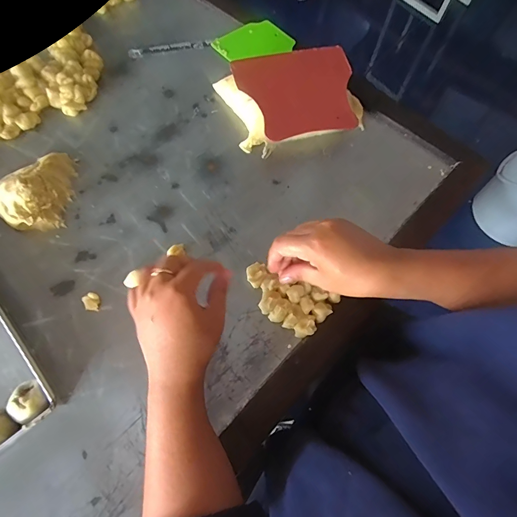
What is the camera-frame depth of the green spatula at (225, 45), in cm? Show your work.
Edges: (133, 58), (284, 31)
True size across the line of sight ~ 25.6 cm
Size in the image = sqrt((284 - 133)**2 + (58 - 31)**2) = 153 px
Focal length ~ 350 px
Distance = focal length * true size / size in the image = 350 * 25.6 / 153 = 58.6 cm
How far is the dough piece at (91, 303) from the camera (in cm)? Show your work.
Edges: (81, 301), (101, 301)
True size across the line of sight ~ 2.3 cm
Size in the image = 101 - 81 = 20 px
Distance = focal length * true size / size in the image = 350 * 2.3 / 20 = 40.2 cm
